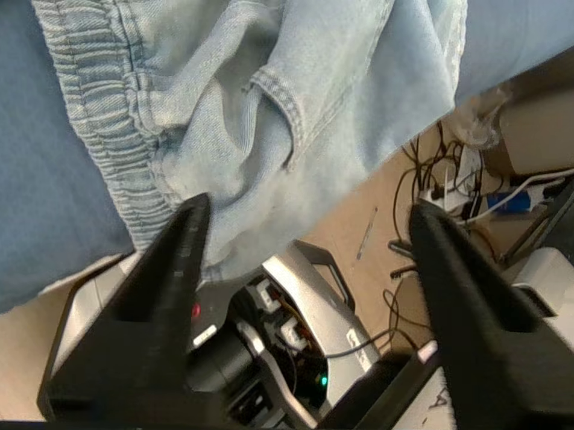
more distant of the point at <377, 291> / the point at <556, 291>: The point at <377, 291>
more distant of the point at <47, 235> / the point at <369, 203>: The point at <369, 203>
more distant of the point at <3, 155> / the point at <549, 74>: The point at <549, 74>
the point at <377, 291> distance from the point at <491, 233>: 0.42 m
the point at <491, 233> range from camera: 1.24 m
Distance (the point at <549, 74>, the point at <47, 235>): 1.33 m
